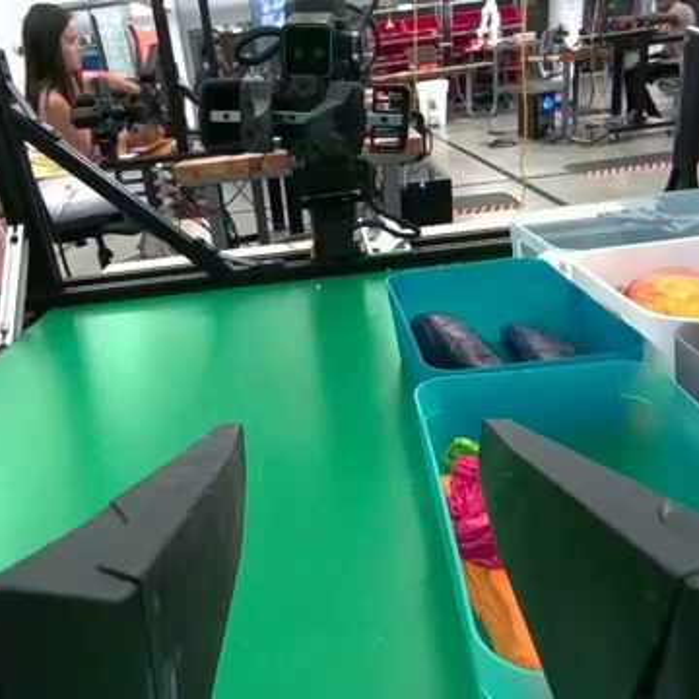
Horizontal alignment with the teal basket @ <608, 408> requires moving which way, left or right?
Right.

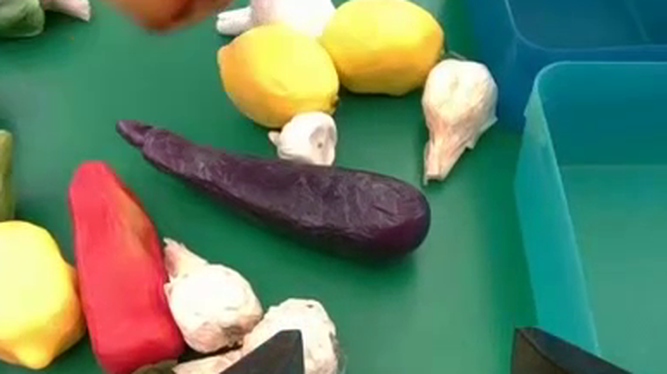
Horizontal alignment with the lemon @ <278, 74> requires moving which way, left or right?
Left.

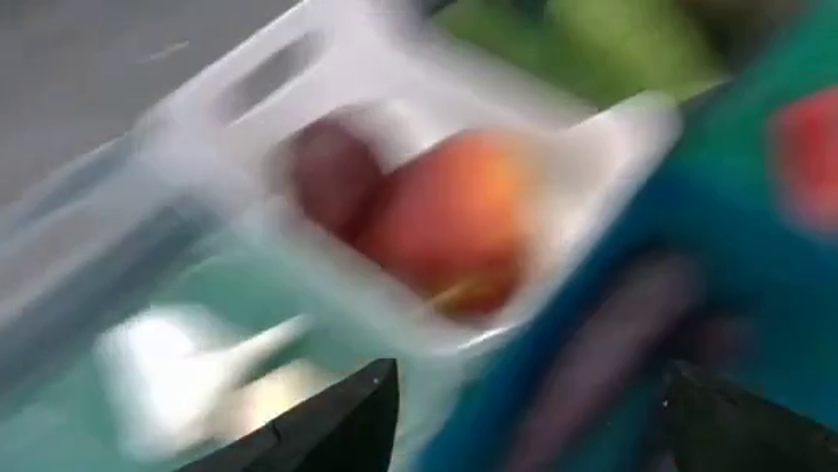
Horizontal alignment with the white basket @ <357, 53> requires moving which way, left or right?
Left.

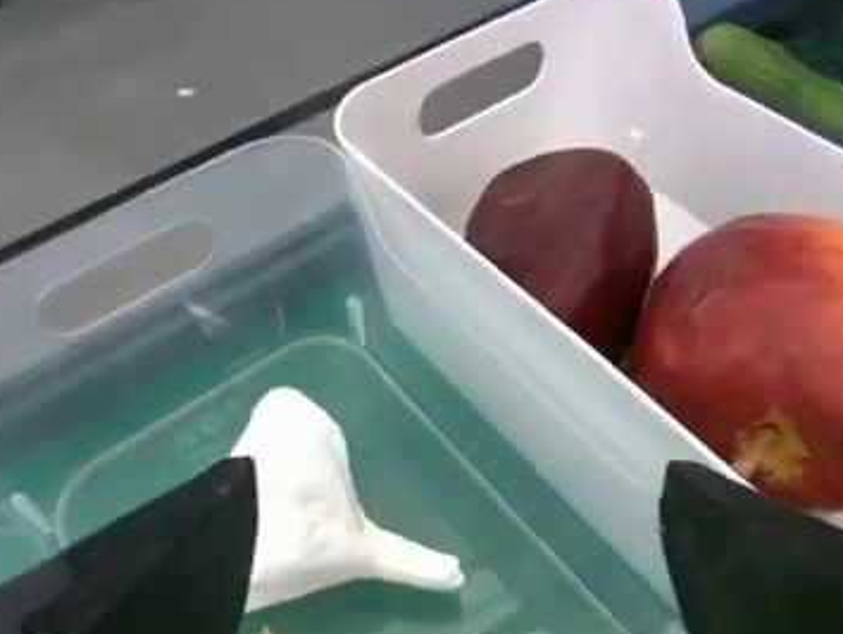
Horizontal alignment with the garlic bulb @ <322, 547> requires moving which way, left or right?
Left.

